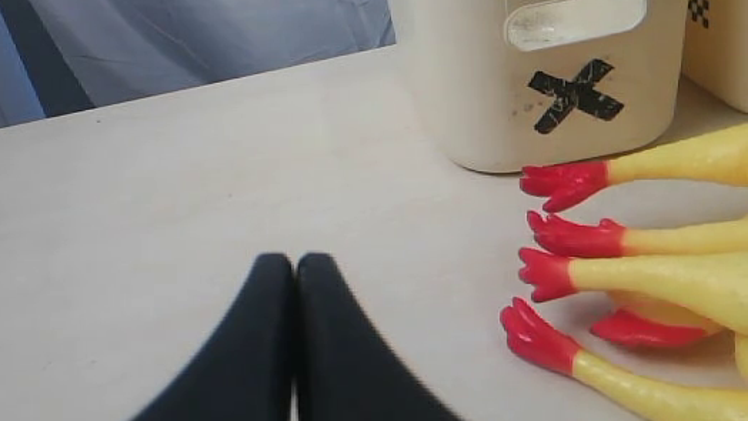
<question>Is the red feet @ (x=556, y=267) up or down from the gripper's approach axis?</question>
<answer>down</answer>
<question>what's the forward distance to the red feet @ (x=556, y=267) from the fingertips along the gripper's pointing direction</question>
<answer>16.9 cm</answer>
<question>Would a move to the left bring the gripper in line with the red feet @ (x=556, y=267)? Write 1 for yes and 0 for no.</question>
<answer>0</answer>
